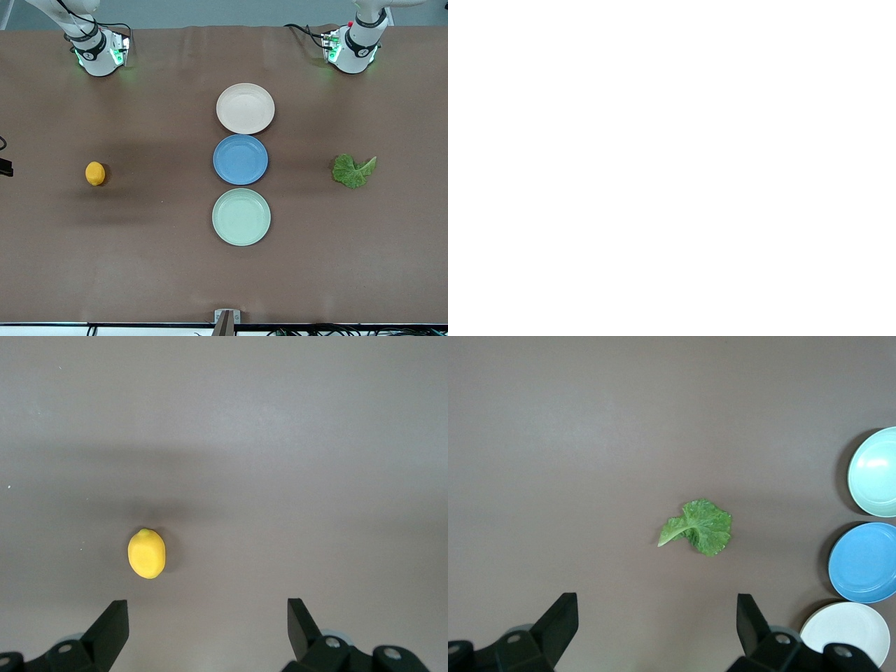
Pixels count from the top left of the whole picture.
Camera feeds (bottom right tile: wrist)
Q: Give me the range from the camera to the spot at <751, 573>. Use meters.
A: The camera is 0.647 m from the spot at <751, 573>.
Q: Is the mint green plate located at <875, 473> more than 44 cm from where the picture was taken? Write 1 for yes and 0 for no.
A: 1
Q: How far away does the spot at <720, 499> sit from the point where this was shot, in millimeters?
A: Looks like 614 mm.
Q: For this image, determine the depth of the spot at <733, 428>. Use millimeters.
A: Estimated at 588 mm.
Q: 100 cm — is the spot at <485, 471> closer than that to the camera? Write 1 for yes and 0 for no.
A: 1
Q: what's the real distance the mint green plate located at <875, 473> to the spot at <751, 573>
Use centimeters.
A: Straight line: 35.9 cm.
